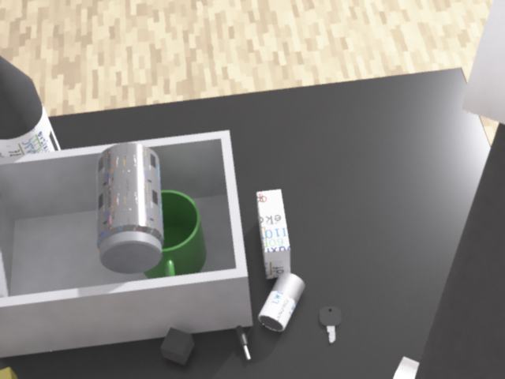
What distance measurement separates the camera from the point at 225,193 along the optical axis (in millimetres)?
1038

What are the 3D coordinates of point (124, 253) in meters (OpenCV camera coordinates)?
(-0.136, 0.068, 0.844)

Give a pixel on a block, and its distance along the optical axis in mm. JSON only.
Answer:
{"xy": [177, 346], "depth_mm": 895}

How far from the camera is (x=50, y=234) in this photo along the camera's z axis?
3.338 ft

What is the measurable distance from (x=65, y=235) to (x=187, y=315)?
0.725ft

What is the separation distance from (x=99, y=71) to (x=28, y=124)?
1.556m

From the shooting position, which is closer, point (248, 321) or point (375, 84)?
point (248, 321)

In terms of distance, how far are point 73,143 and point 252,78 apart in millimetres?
1331

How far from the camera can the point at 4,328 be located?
0.869 meters

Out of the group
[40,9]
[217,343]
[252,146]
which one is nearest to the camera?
[217,343]

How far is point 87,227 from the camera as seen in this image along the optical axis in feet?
3.353

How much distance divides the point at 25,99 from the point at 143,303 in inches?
10.51

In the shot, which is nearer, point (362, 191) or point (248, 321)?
point (248, 321)

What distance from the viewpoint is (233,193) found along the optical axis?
0.899m

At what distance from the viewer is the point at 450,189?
3.391 feet

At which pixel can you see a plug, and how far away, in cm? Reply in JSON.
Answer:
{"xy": [242, 340], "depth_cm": 91.4}

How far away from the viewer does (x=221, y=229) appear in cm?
101.1

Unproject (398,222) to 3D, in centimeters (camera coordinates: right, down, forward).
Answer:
(18.6, 4.2, 100.8)

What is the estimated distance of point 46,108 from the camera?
7.726ft
